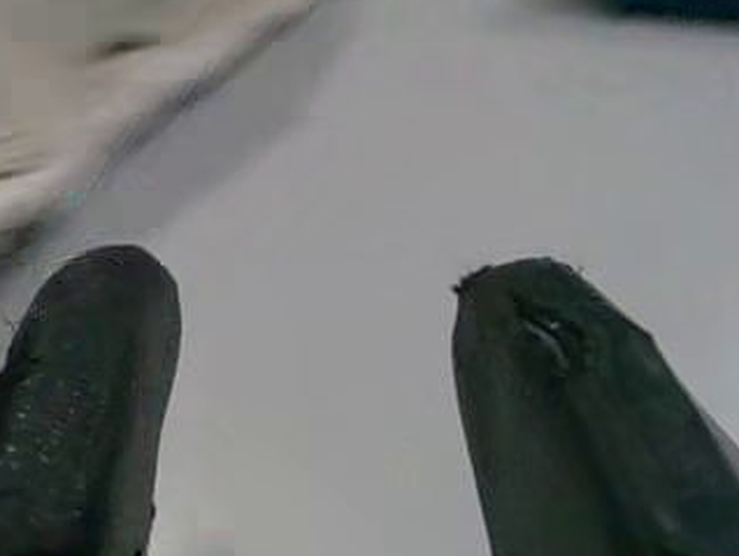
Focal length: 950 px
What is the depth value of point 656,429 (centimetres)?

7.0 cm

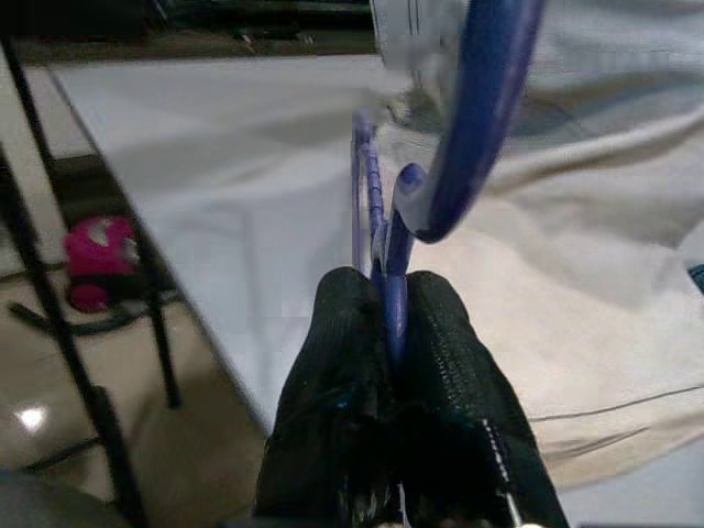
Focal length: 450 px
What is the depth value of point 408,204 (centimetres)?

6.2 cm

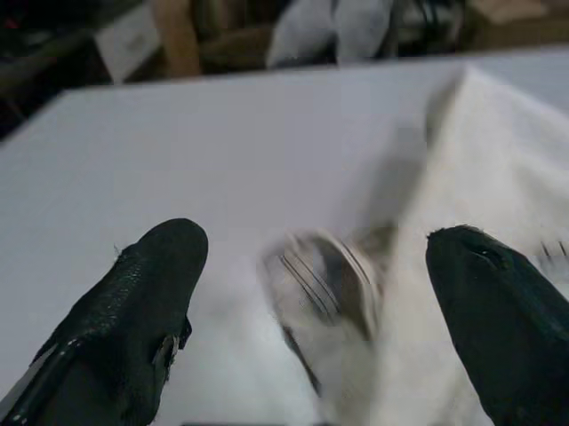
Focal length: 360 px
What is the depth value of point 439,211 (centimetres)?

20.1 cm

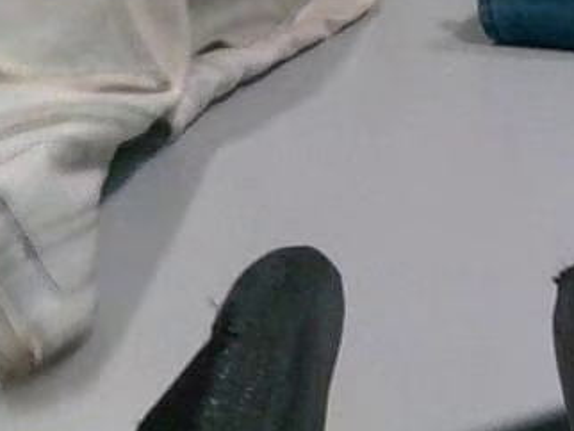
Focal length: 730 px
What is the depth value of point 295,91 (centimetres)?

43.0 cm

